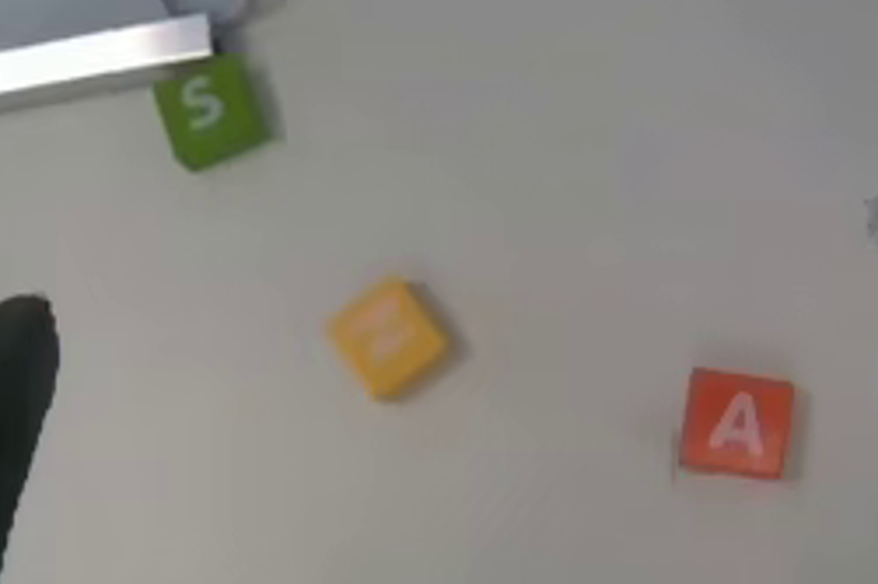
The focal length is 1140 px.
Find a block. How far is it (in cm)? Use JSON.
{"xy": [208, 106], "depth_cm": 38.1}
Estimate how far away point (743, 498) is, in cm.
34.9
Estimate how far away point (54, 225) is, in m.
0.406
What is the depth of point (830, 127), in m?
0.357
